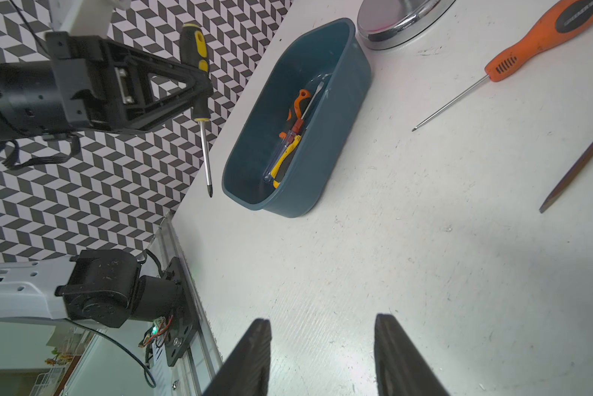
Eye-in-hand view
How far should the end effector advance along its axis to be level with the black-and-yellow screwdriver at (193, 46)? Reply in plain English.
The axial distance from the jaws to the black-and-yellow screwdriver at (193, 46) is 219 mm.
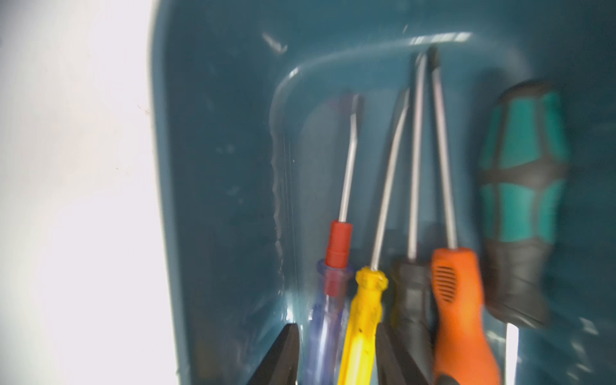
How far should the end effector advance along its axis to be level with the orange screwdriver at (456, 300)? Reply in plain English.
The axial distance from the jaws to the orange screwdriver at (456, 300) is 11 mm.
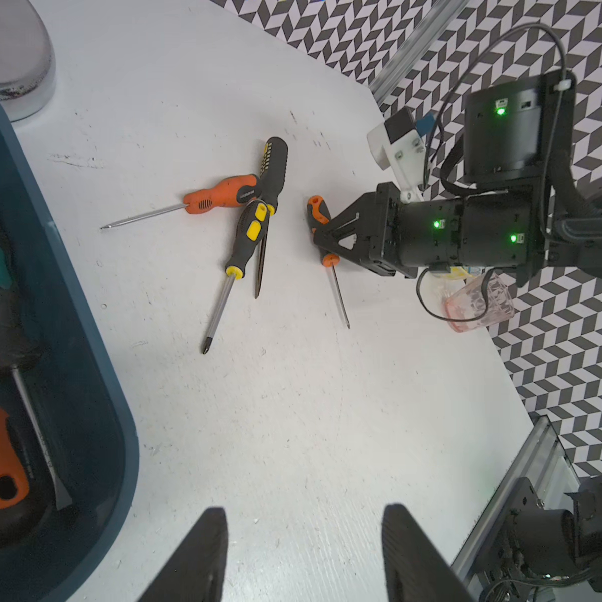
How far should the end effector advance along its axis to be level with the storage box at (113, 407)? Reply in plain English.
The axial distance from the jaws to the storage box at (113, 407) is 52 mm.
